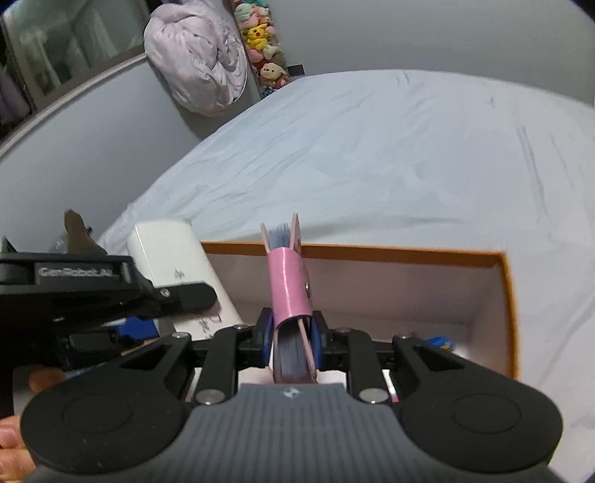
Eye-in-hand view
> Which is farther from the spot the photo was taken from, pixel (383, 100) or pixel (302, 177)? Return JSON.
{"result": "pixel (383, 100)"}
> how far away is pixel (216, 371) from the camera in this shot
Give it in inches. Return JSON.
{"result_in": 2.6}
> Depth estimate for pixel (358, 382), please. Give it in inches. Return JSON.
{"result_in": 2.4}
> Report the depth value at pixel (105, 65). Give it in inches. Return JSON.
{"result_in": 39.0}
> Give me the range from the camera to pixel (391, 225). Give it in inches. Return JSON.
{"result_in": 13.4}
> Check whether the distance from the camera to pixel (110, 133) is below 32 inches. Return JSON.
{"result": false}
